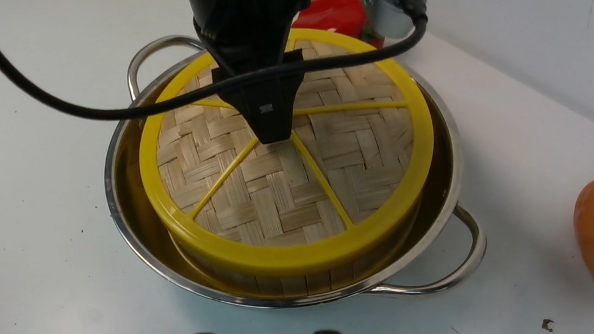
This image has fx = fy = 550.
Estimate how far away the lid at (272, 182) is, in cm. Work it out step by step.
Physical span ≈ 20.8 cm
Endpoints: (157, 212), (431, 142)
Span in the image = √((431 − 157)² + (212 − 142)²) = 283 px
Distance from the camera = focal length × physical span ÷ span in the image = 550 × 20.8 ÷ 283 = 40.4 cm
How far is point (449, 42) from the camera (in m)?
0.610
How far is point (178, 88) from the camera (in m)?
0.474
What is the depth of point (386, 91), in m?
0.433
